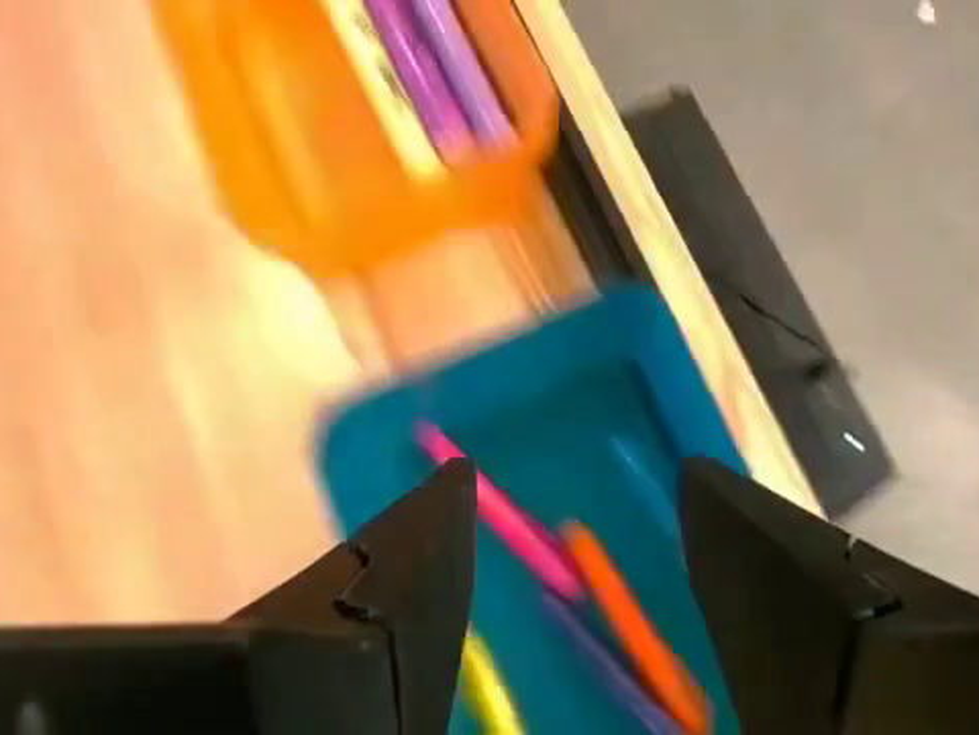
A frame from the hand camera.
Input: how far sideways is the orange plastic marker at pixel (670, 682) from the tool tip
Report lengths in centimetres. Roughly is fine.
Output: Right by 4 cm.
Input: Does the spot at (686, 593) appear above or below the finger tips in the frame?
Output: Below.
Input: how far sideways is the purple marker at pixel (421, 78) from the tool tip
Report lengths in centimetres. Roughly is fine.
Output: Left by 5 cm.
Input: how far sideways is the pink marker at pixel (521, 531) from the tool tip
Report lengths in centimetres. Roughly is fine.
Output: Left by 1 cm.
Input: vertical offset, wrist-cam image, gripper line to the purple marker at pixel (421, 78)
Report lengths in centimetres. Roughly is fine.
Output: Up by 7 cm.
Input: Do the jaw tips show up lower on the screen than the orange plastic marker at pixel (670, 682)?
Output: No.
